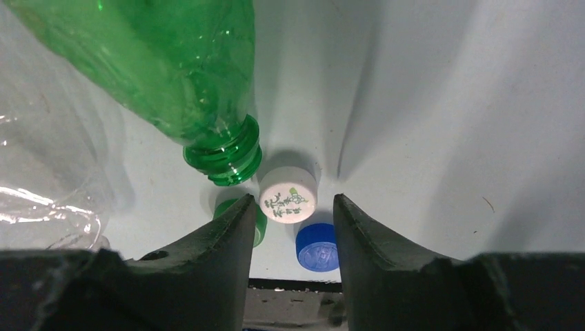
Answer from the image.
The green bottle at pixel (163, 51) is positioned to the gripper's left.
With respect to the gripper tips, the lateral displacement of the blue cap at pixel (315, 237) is 1.2 cm to the right.
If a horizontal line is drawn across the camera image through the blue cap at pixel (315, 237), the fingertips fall above it.
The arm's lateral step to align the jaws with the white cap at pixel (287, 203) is 0.3 cm to the left.
